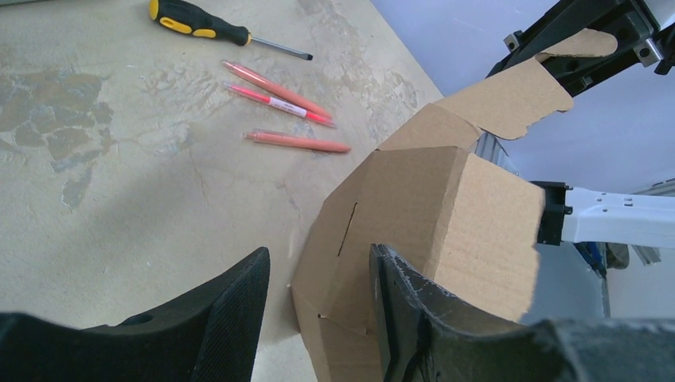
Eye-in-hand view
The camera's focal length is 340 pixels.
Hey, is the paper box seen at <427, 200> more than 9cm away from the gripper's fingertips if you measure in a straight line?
nope
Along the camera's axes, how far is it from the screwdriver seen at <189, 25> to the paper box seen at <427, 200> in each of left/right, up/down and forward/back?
right by 19.1cm, down by 17.0cm, back by 18.3cm
